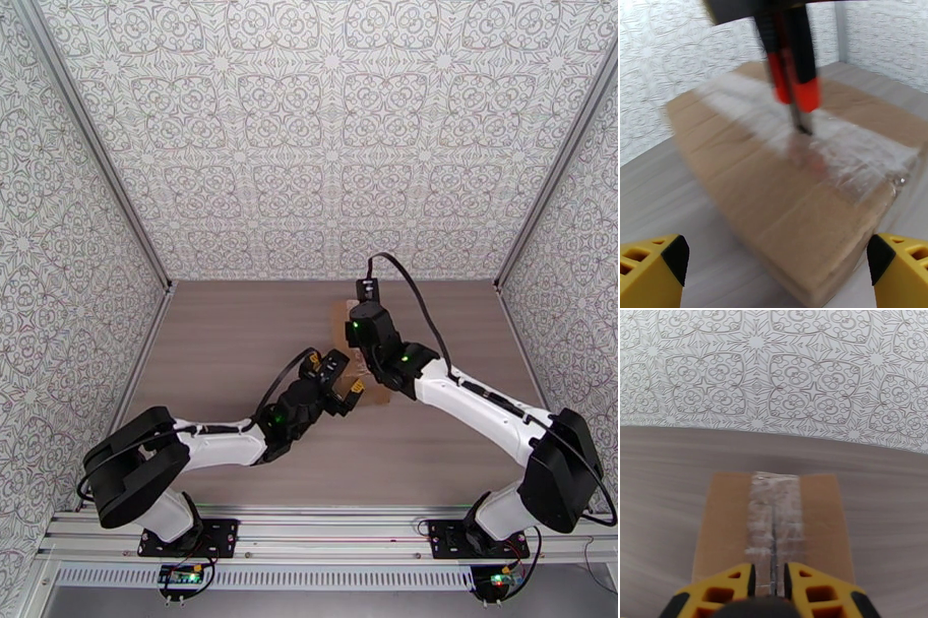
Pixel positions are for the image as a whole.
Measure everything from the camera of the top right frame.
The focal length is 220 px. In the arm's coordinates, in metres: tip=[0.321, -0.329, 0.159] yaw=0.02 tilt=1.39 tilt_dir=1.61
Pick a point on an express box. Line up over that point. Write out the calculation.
Express box: at (763, 203)
Spot straight below the gripper: (778, 251)
Gap right in the image ≈ -0.006 m
Gap up in the image ≈ 0.024 m
Image right, in the arm's axes = (cos(yaw), sin(yaw)) = (cos(0.02), sin(0.02)) = (1.000, 0.020)
Image up, in the arm's axes = (-sin(yaw), cos(yaw)) = (-0.020, 1.000)
Move = gap right × image right + gap up × image up = -0.006 × (1.000, 0.020) + 0.024 × (-0.020, 1.000) = (-0.006, 0.024) m
Target = tip + move = (0.321, -0.329) + (-0.006, 0.024) = (0.315, -0.305) m
Distance to move = √((-0.006)² + 0.024²) = 0.025 m
Lined up to begin with (within 0.02 m)? 0.025 ≥ 0.02, so no
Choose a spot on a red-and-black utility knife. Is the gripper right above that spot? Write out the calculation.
Red-and-black utility knife: at (794, 76)
Spot straight below the gripper: (778, 251)
Gap right in the image ≈ 0.017 m
Gap up in the image ≈ 0.065 m
Image right, in the arm's axes = (cos(yaw), sin(yaw)) = (cos(0.02), sin(0.02)) = (1.000, 0.020)
Image up, in the arm's axes = (-sin(yaw), cos(yaw)) = (-0.020, 1.000)
Move = gap right × image right + gap up × image up = 0.017 × (1.000, 0.020) + 0.065 × (-0.020, 1.000) = (0.016, 0.065) m
Target = tip + move = (0.321, -0.329) + (0.016, 0.065) = (0.337, -0.264) m
Distance to move = √(0.016² + 0.065²) = 0.067 m
Lined up (within 0.02 m)? 0.067 ≥ 0.02, so no
